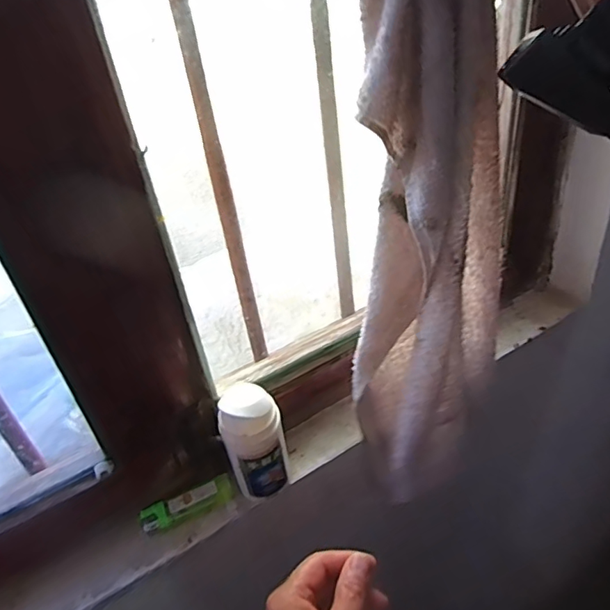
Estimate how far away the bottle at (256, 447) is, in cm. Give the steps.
Edges: (239, 382), (268, 497)
Actual span ~ 9.7 cm
Apparent span = sqrt((268 - 239)**2 + (497 - 382)**2) = 119 px
Focal length ~ 500 px
Depth = focal length * actual span / apparent span = 500 * 9.7 / 119 = 40.8 cm
